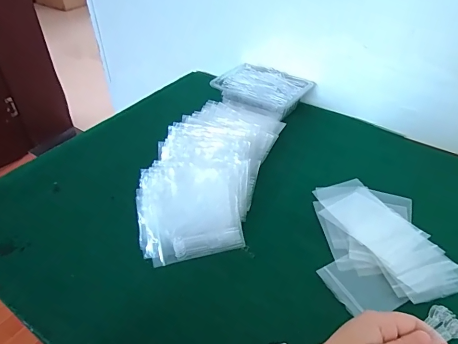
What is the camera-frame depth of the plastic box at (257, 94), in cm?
74.6
